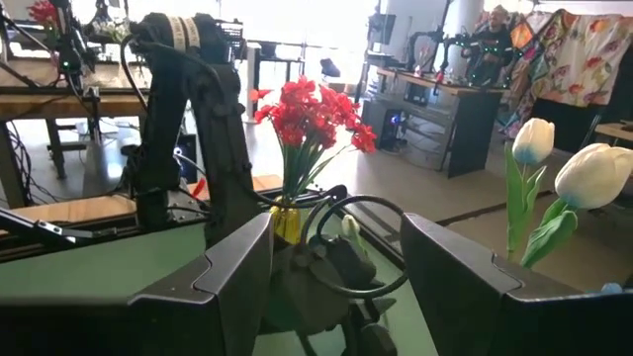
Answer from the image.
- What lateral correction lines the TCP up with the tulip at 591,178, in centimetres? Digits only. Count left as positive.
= -16.7
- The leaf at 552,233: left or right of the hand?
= right
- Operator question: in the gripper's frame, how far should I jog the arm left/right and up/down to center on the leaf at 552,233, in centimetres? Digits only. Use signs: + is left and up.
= -16.3, -6.6
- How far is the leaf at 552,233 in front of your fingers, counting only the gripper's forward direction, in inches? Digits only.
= 4.2
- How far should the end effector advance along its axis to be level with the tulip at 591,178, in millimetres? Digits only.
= 94
